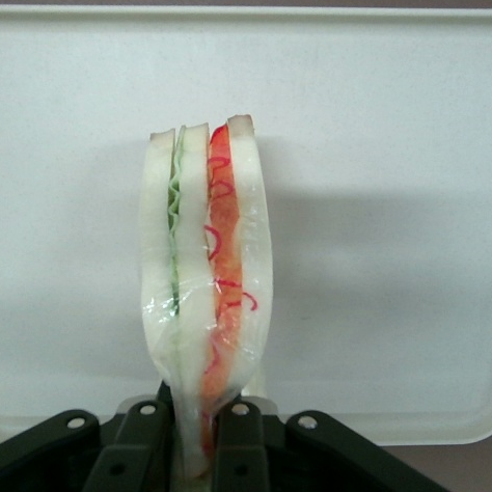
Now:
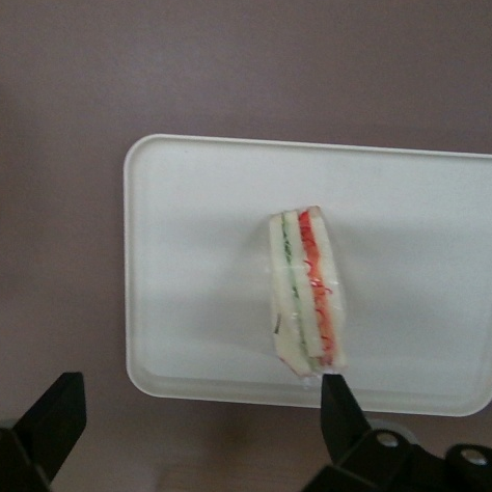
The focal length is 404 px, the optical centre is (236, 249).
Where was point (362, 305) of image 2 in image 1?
[307, 288]
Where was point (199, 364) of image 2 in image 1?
[65, 395]
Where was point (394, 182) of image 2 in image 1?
[343, 75]
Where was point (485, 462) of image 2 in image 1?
on the gripper
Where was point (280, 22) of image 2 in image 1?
out of view
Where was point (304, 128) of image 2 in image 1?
out of view
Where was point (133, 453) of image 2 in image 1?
out of view
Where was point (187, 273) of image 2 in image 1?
[19, 255]
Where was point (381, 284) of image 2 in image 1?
[334, 253]
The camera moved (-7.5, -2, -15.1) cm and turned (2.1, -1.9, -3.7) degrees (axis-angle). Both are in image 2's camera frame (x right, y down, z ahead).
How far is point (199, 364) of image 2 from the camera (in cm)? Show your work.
Same point in image 1: (65, 395)
Lens distortion: small
Without the rotation = (65, 395) rotated by (-2.1, 1.9, 3.7) degrees = (69, 399)
Disparity in x = 69 - 199 = -130 px
Pixels from centre = 69 - 236 = -167 px
Depth = (focal length · move right - pixels from centre · move ahead) / disparity = (404 · (-7.5) - (-167) · (-15.1)) / (-130) = (-3030 - 2521.7) / (-130) = -5551.7 / (-130) = 42.7 cm
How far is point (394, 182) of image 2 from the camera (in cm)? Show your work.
Same point in image 1: (343, 75)
Lens distortion: small
Without the rotation = (343, 75) rotated by (-2.1, 1.9, 3.7) degrees = (366, 98)
Disparity in y = 98 - 182 = -84 px
Pixels from centre = 98 - 249 = -151 px
Depth = (focal length · move down - pixels from centre · move ahead) / disparity = (404 · (-2) - (-151) · (-15.1)) / (-84) = (-808 - 2280.1) / (-84) = -3088.1 / (-84) = 36.8 cm
